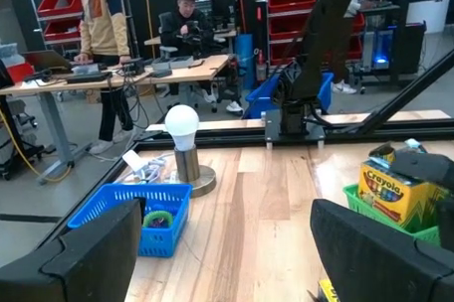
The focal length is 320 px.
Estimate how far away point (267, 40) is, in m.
3.748
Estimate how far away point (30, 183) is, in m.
2.595
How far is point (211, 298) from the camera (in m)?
0.365
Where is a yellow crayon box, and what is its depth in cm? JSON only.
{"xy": [401, 196], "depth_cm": 29.5}
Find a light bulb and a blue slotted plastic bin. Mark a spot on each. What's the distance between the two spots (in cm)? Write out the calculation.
Light bulb: pixel (182, 118), depth: about 53.8 cm
Blue slotted plastic bin: pixel (167, 197), depth: about 50.3 cm
Difference in the image plane: about 12.9 cm
Depth difference = 53.8 - 50.3 = 3.5 cm
Distance = sqrt(difference in the image plane^2 + depth difference^2) = sqrt(12.9^2 + 3.5^2) = 13.4 cm
